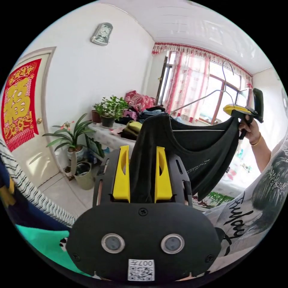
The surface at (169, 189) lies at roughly 2.6 in from the camera.
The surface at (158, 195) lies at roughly 2.4 in from the camera.
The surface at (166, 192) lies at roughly 2.5 in from the camera.
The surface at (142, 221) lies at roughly 1.6 in from the camera.
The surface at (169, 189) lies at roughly 2.6 in from the camera.
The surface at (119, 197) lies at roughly 2.4 in from the camera.
